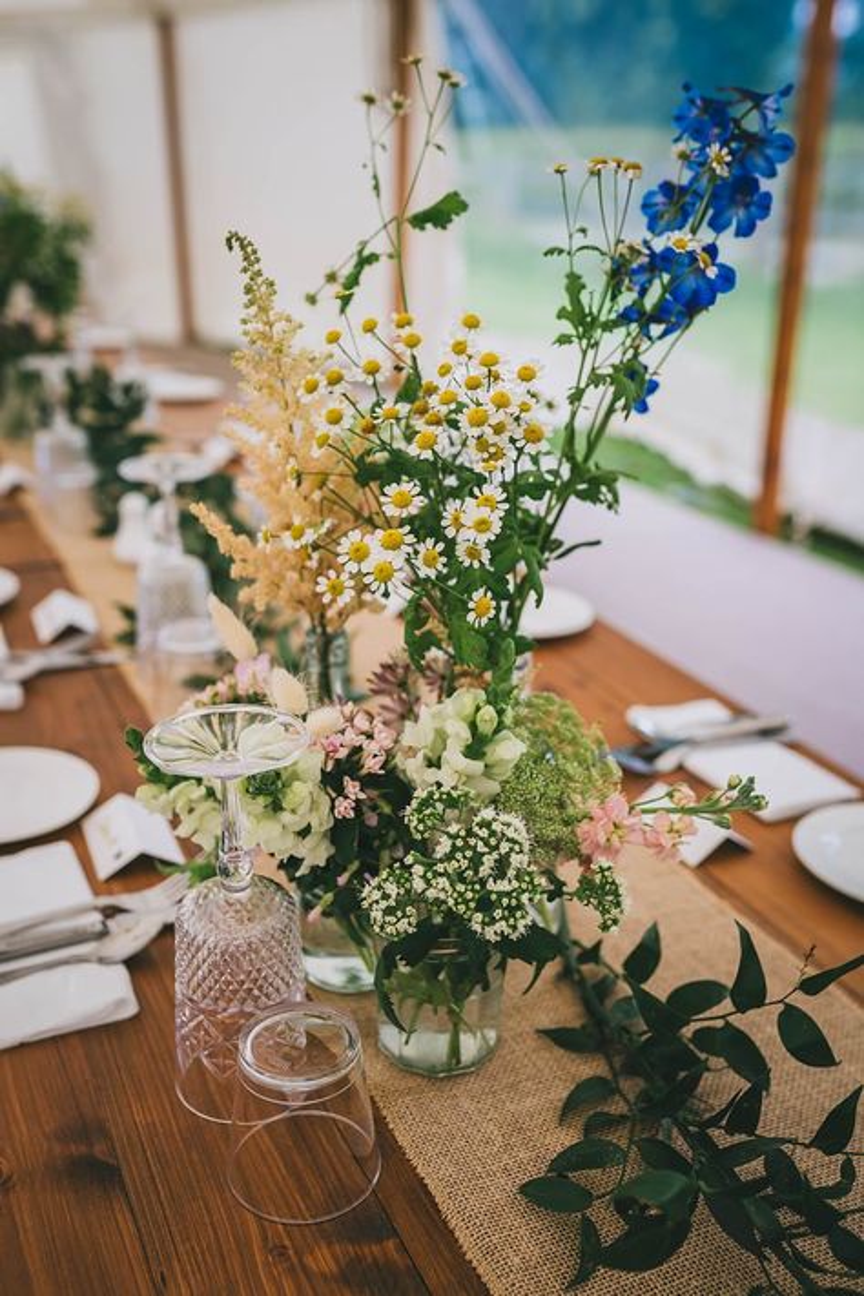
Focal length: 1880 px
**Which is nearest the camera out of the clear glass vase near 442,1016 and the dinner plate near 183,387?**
the clear glass vase

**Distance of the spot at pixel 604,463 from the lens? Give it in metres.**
1.152 m

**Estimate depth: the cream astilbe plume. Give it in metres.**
1.145 m

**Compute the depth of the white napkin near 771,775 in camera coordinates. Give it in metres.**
1.469 m

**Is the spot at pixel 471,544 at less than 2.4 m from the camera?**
yes

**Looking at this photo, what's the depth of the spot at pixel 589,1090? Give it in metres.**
1.072 m

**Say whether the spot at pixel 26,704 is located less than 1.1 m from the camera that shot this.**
no

